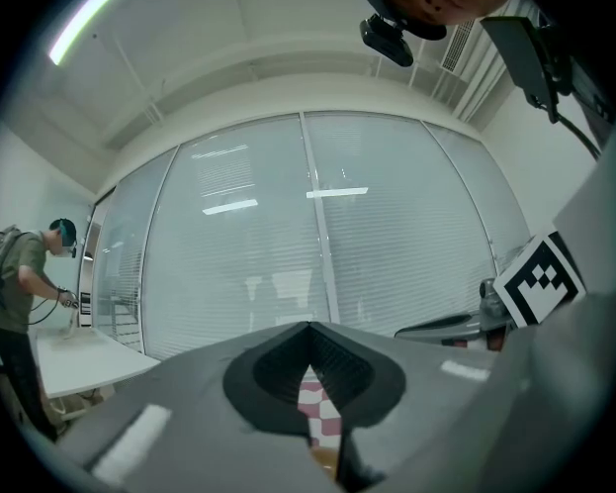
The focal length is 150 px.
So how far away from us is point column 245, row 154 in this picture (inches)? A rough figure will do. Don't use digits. Thirty-one inches
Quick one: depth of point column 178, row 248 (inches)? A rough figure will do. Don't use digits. Twenty-four inches
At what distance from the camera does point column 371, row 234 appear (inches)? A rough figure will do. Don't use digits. Twenty-five inches
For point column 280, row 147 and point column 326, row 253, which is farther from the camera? Point column 280, row 147
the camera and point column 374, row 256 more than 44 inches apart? Nope
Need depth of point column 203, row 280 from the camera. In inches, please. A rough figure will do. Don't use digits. Twenty-three inches
